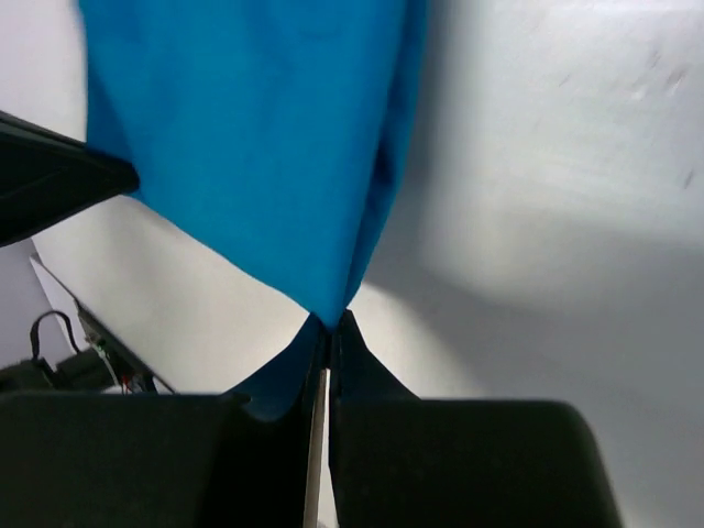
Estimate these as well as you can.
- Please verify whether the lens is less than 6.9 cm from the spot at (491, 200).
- no
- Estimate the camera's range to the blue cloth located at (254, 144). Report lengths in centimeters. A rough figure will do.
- 18 cm
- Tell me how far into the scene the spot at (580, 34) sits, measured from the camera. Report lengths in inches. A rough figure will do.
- 4 in
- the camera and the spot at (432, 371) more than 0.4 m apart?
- no
